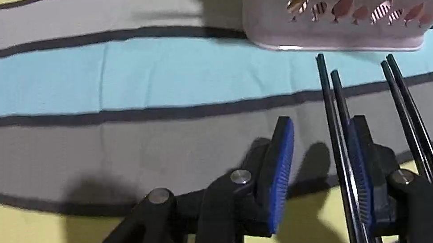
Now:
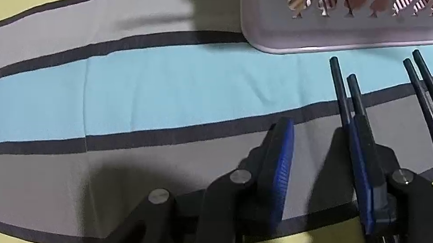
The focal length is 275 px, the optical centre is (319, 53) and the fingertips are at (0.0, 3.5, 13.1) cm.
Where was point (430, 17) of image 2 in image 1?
[402, 26]
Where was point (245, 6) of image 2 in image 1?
[247, 9]
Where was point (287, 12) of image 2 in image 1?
[285, 16]
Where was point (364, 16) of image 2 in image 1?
[347, 23]
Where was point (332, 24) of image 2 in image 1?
[320, 28]
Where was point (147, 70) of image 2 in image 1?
[161, 56]
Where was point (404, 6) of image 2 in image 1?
[381, 16]
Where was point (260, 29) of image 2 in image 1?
[260, 29]
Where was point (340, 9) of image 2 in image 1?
[327, 16]
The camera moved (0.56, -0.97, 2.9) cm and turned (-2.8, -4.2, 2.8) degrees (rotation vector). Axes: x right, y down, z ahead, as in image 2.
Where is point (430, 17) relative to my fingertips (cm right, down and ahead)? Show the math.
Match in image 1: (402, 26)
Lens distortion: too large to triangulate
Depth ≈ 15.6 cm
Right of the camera ≈ 6.7 cm
Down from the camera ≈ -2.2 cm
From the fingertips = (right, down, depth) - fingertips = (6.7, -2.2, 15.6) - (0.0, 3.5, 13.1) = (6.7, -5.7, 2.5) cm
Would closing now pinch that exact spot? no
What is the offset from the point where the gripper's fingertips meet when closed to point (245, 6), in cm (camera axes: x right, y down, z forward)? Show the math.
Match in image 1: (247, 9)
Lens distortion: small
Without the rotation = (247, 9) rotated by (2.8, 4.2, -2.8) degrees = (265, -1)
Parallax in x = 265 - 245 = 20 px
Pixels from centre = 265 - 319 = -54 px
Depth = (focal length × move right - pixels from centre × move ahead) / parallax = (275 × 0.56 - (-54) × 2.9) / 20 = (154 - (-156.6)) / 20 = 310.6 / 20 = 15.5 cm
Right of the camera ≈ -4.4 cm
Down from the camera ≈ -2.8 cm
From the fingertips = (right, down, depth) - fingertips = (-4.4, -2.8, 15.5) - (0.0, 3.5, 13.1) = (-4.4, -6.3, 2.4) cm
Would closing now pinch that exact spot? no
